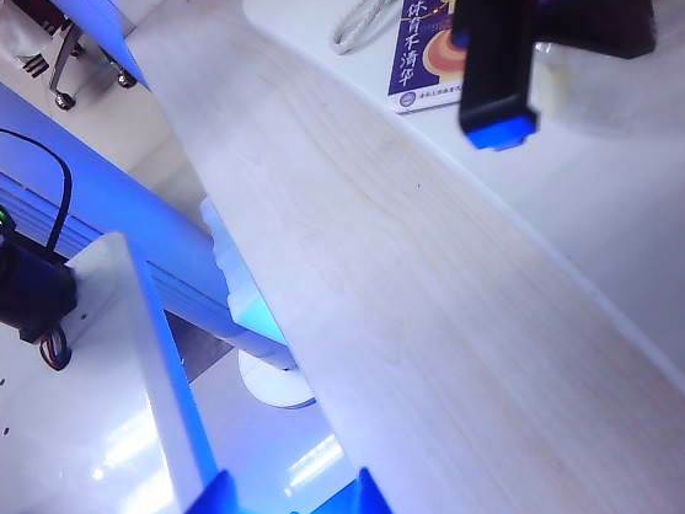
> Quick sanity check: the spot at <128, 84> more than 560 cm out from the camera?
no
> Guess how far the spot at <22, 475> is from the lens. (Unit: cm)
44.0
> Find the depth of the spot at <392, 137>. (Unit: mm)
417
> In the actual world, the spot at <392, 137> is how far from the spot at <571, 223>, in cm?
18.8
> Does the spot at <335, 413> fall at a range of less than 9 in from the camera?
no
